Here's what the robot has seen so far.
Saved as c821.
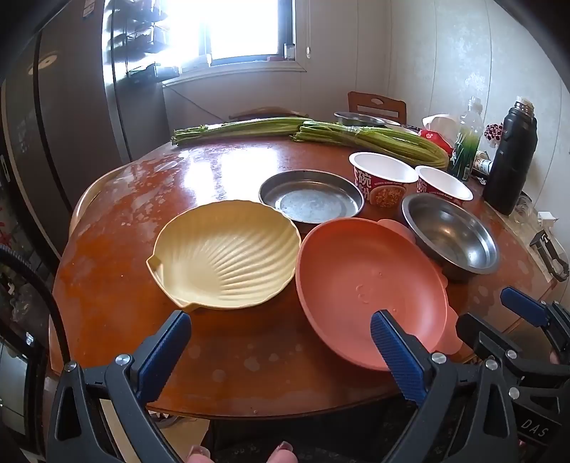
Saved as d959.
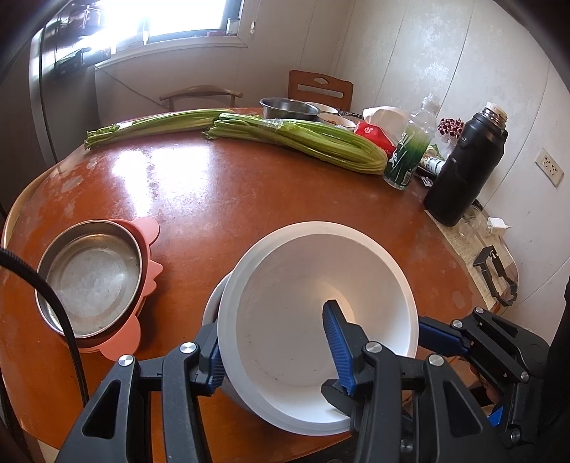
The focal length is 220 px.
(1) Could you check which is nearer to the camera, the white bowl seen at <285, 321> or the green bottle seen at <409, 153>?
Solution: the white bowl
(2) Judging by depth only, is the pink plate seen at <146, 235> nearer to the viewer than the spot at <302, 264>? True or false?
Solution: false
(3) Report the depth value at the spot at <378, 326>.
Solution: 12.5 cm
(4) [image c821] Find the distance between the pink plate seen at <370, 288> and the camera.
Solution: 18.6 cm
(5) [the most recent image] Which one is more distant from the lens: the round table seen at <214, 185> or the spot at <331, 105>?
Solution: the spot at <331, 105>
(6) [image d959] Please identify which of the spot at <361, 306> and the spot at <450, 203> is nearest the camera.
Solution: the spot at <361, 306>
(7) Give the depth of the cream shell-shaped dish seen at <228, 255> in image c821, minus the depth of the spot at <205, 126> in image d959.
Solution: -22.9 cm
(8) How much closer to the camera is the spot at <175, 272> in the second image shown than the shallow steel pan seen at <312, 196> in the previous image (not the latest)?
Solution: 8.7 cm
